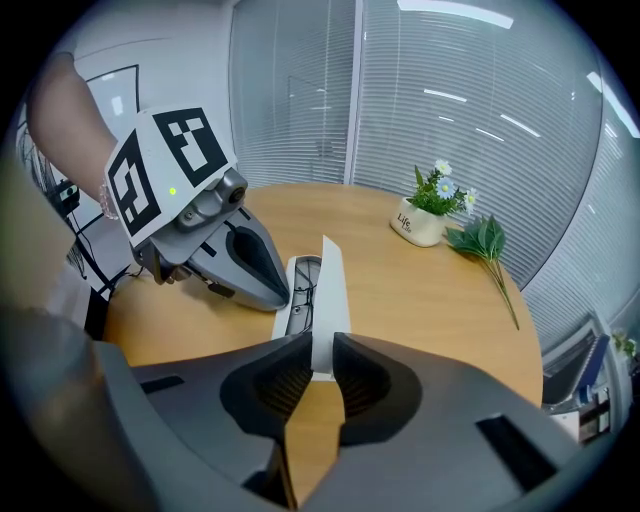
<question>distance from camera to the upright lid at (329, 285)? No need to be exact.</question>
<answer>Roughly 0.16 m from the viewpoint.</answer>
<question>For this photo, is pixel (194, 216) or pixel (273, 321) closer to the camera?</question>
<answer>Going with pixel (194, 216).</answer>
<question>For this image, determine the depth of pixel (455, 284). No need to be exact.</question>
<answer>It's roughly 0.23 m from the lens.</answer>
<question>Who is nearer to the camera, pixel (411, 225) or pixel (213, 191)?</question>
<answer>Should be pixel (213, 191).</answer>
<question>If I drew a straight line from the upright lid at (329, 285) to pixel (411, 225), how long would it be? No need to be exact.</question>
<answer>It comes to 0.27 m.</answer>
<question>pixel (410, 185) vs pixel (392, 262), which is further away</question>
<answer>Pixel (410, 185).</answer>
<question>Roughly how far is pixel (213, 191) from pixel (392, 262) in the actual scene? No need to be exact.</question>
<answer>Around 0.28 m.</answer>
